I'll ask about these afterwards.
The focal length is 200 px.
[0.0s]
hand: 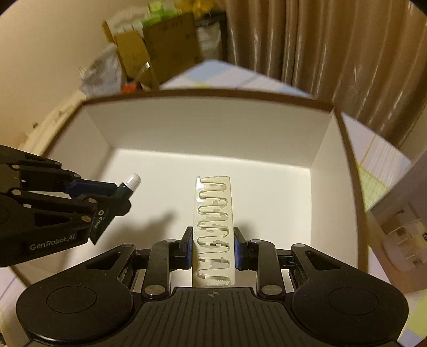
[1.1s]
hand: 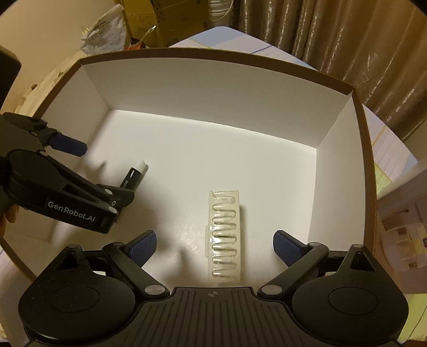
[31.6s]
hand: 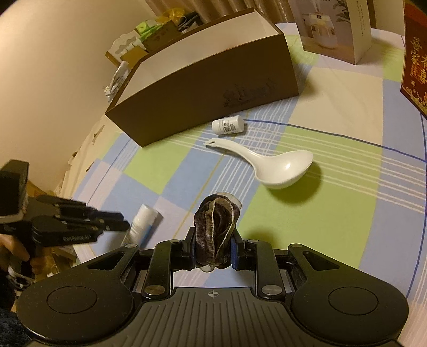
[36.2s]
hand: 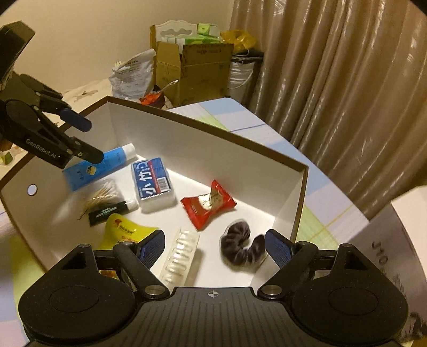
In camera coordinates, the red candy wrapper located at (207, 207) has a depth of 27.3 cm.
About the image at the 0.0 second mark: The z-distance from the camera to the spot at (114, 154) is 31.7 cm.
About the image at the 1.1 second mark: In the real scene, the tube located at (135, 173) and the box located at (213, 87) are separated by 13.4 cm, point to point.
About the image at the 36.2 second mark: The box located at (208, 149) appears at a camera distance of 26.3 cm.
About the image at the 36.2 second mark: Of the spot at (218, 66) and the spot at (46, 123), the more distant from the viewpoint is the spot at (218, 66).
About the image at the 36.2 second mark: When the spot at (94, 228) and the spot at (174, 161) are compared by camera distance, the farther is the spot at (174, 161).
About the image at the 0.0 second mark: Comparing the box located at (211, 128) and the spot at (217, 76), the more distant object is the spot at (217, 76).
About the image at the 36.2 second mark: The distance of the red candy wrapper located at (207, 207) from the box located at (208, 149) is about 7.9 cm.
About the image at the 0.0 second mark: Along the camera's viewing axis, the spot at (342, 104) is 99.4 cm out.
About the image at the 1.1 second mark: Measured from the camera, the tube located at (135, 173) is 22.7 cm away.
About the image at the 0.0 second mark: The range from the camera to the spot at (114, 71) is 79.3 cm.
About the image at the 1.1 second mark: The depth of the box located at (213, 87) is 19.4 cm.
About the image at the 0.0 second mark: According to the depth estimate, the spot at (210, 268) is 10.0 cm from the camera.
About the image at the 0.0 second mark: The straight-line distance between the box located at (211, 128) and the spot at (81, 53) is 148.6 cm.
